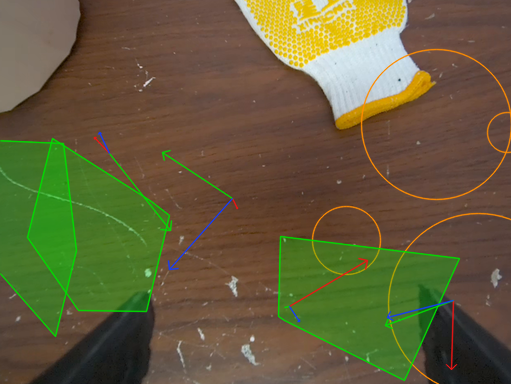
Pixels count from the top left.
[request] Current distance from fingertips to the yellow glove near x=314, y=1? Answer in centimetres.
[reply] Around 21.1 centimetres
